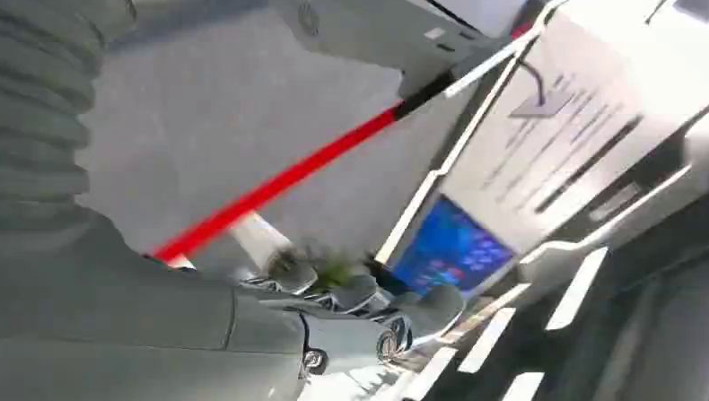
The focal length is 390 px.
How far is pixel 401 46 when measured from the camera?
0.967 meters

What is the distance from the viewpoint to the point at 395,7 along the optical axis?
3.472 ft

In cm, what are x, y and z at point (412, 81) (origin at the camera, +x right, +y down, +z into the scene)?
(14.7, -30.4, 99.2)

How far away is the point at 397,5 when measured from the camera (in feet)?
3.489

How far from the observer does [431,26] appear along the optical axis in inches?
39.80

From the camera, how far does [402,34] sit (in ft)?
3.232

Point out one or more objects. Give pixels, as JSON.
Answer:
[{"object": "blue screen", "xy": [451, 246]}]

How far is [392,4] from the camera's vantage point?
1.066 meters

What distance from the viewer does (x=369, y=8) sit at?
3.428ft

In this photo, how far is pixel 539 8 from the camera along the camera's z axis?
13.728 feet

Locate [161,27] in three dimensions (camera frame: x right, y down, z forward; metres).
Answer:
(-0.742, -0.668, 1.476)
